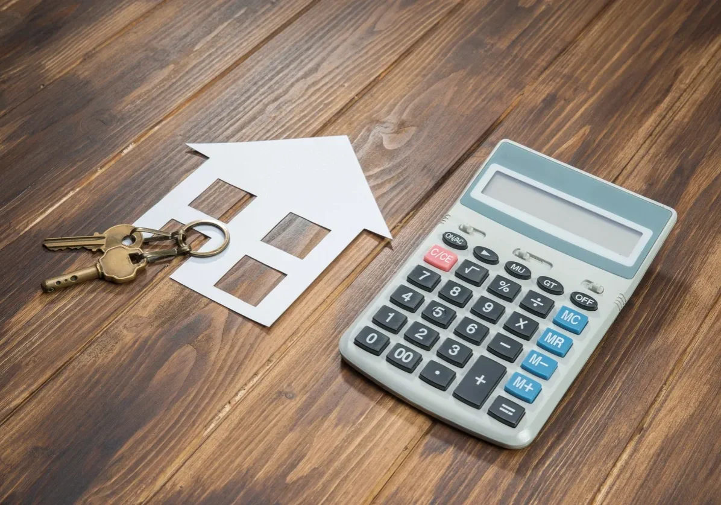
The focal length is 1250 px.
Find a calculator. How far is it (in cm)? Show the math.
Pixel: (507, 295)
Opposite edges: (400, 397), (625, 189)
Size in pixels = √((625 - 400)² + (397 - 189)²) = 306 px
Real size ≈ 14.0 cm
Distance = focal length · real size / size in pixels = 1250 · 14.0 / 306 = 57.2 cm
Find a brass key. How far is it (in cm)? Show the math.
Pixel: (103, 269)
Opposite edges: (43, 287), (143, 257)
Size in pixels = √((143 - 43)² + (287 - 257)²) = 104 px
Real size ≈ 5.0 cm
Distance = focal length · real size / size in pixels = 1250 · 5.0 / 104 = 60.1 cm
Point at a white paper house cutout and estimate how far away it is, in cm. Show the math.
Pixel: (278, 194)
Opposite edges: (137, 224), (364, 179)
Size in pixels = √((364 - 137)² + (224 - 179)²) = 231 px
Real size ≈ 11.6 cm
Distance = focal length · real size / size in pixels = 1250 · 11.6 / 231 = 62.8 cm
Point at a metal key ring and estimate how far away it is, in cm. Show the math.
Pixel: (209, 224)
Opposite edges: (178, 236), (229, 238)
Size in pixels = √((229 - 178)² + (238 - 236)²) = 51 px
Real size ≈ 2.5 cm
Distance = focal length · real size / size in pixels = 1250 · 2.5 / 51 = 61.3 cm
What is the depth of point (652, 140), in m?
0.658
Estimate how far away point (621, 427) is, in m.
0.547
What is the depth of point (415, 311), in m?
0.568
